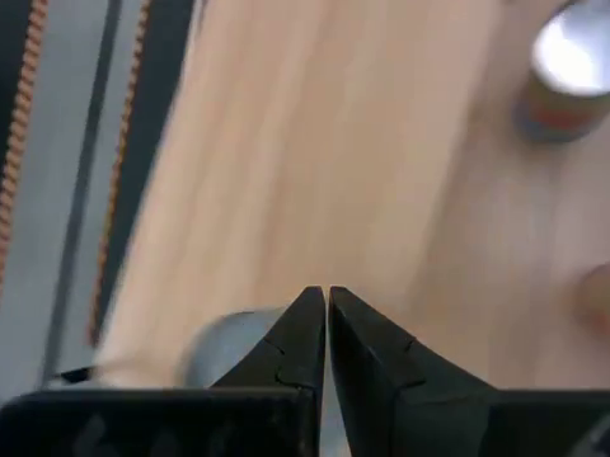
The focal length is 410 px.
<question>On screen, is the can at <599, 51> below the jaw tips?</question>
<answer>No</answer>
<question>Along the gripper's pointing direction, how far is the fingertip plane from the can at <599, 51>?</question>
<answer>178mm</answer>
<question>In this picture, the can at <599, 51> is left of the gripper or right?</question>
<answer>Right</answer>
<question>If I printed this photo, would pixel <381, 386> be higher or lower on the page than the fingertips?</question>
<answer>Lower</answer>
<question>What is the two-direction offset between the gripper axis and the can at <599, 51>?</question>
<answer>181mm right, 75mm up</answer>
